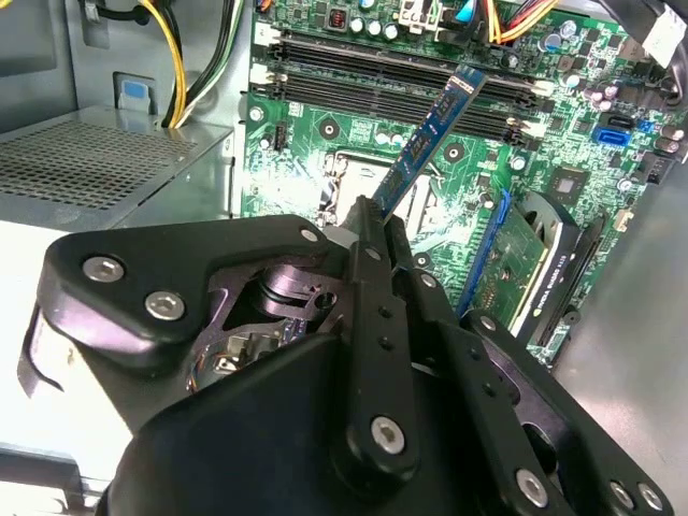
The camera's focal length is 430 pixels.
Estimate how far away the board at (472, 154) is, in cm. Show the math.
Actual size ≈ 23.4 cm
Edge pixels: (246, 141), (641, 164)
Size in the image = sqrt((641 - 246)^2 + (164 - 141)^2) = 396 px
Distance from the camera = focal length * actual size / size in the image = 430 * 23.4 / 396 = 25.4 cm
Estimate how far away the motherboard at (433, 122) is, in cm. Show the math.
Actual size ≈ 24.7 cm
Edge pixels: (253, 33), (630, 219)
Size in the image = sqrt((630 - 253)^2 + (219 - 33)^2) = 420 px
Distance from the camera = focal length * actual size / size in the image = 430 * 24.7 / 420 = 25.3 cm
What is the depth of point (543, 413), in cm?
9.9
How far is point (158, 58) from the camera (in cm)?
24.7
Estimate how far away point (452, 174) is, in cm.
25.9
